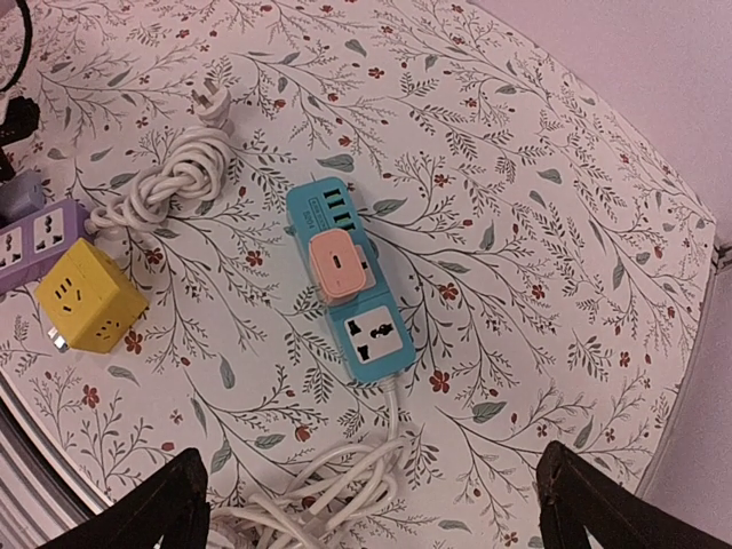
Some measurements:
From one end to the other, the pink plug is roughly 4.5cm.
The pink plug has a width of 2.9cm.
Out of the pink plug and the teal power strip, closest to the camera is the pink plug.
